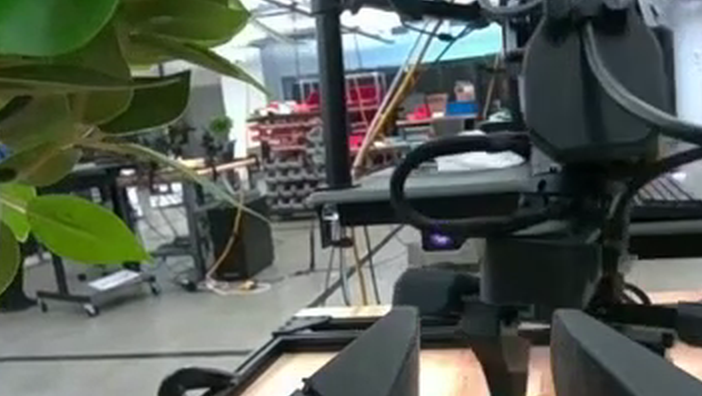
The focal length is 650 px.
what is distance of point x=553, y=53 to the camera
(in cm) No need to be exact.
Answer:
28
what is distance of point x=53, y=229 to the camera
(in cm) No need to be exact.
Answer:
19
what is distance of point x=161, y=103 to the camera
(in cm) No need to be exact.
Answer:
15
